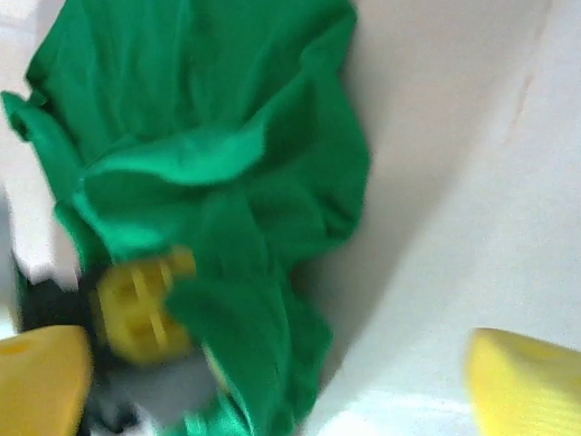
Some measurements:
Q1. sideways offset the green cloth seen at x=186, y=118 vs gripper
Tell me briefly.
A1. 6.3 centimetres to the left, roughly.

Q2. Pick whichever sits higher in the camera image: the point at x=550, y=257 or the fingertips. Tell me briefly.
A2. In the camera image, the point at x=550, y=257 appears higher than the fingertips.

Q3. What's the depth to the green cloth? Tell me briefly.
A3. I'd estimate 31.2 centimetres.

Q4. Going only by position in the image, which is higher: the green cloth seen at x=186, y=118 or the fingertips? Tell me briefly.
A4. The green cloth seen at x=186, y=118 is higher in the image.

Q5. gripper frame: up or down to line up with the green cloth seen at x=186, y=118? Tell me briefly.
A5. Move the gripper down.

